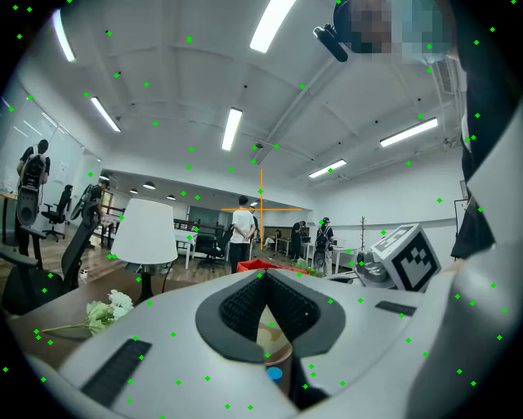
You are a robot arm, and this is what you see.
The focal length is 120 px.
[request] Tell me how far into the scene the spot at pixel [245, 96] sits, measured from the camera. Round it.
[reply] ~2.0 metres.
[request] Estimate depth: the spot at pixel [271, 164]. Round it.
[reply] ~4.3 metres.
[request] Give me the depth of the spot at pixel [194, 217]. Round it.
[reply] ~4.7 metres.
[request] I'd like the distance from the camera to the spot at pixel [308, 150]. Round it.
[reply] ~3.4 metres.
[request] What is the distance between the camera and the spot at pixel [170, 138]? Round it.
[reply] ~3.1 metres.
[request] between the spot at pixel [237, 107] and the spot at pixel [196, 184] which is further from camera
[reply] The spot at pixel [196, 184].
